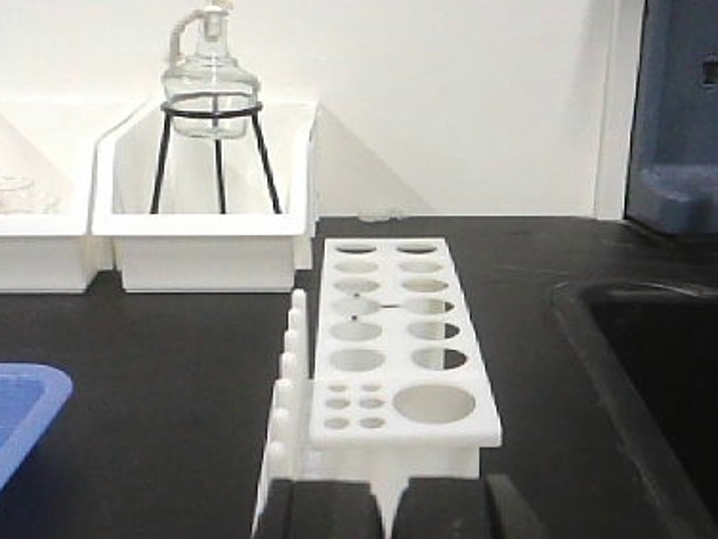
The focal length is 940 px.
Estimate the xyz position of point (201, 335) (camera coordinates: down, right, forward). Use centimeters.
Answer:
(4.6, -10.8, 65.4)

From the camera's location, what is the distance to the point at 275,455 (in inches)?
12.97

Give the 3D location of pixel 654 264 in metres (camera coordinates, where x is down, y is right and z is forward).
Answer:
(-0.004, 0.246, 0.786)

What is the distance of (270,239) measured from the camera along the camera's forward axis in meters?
0.705

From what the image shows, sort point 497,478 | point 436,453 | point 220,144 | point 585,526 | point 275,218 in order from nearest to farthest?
point 497,478, point 436,453, point 585,526, point 275,218, point 220,144

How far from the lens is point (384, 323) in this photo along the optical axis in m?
0.425

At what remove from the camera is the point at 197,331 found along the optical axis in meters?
0.661

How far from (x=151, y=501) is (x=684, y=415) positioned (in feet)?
1.498

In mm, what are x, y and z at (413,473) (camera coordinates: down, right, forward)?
(71, 19, 326)

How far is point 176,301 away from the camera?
2.347ft

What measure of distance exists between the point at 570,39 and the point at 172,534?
615mm

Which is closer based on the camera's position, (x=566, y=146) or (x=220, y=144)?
(x=220, y=144)

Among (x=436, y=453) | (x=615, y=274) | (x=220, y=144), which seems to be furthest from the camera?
(x=220, y=144)

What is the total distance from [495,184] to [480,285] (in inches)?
7.87

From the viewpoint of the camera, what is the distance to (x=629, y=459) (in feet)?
1.634

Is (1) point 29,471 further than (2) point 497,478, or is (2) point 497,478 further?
(1) point 29,471

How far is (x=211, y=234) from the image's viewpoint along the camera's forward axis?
689mm

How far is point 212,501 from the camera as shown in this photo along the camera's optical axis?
46.4 cm

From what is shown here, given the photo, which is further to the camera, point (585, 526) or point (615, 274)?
point (615, 274)

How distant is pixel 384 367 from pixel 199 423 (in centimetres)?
19.3

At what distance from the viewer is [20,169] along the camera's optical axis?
90.0 centimetres

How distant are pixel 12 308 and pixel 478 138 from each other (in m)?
0.445

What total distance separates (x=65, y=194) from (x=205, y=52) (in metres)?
0.236
